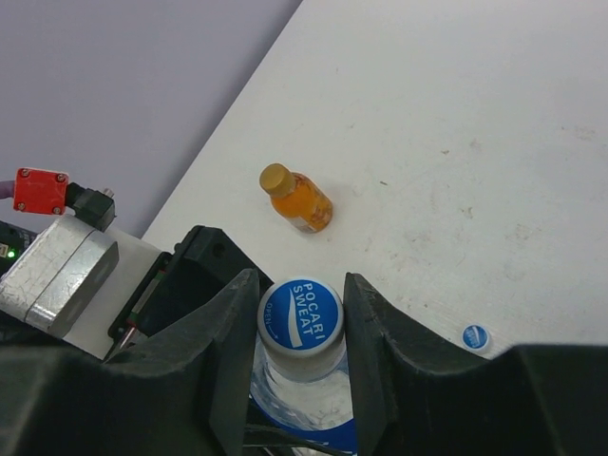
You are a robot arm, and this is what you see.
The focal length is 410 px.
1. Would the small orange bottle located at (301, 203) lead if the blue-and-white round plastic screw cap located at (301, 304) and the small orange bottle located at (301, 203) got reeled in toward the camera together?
no
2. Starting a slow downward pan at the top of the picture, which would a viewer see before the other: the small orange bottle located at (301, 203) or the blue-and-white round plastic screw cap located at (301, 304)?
the small orange bottle
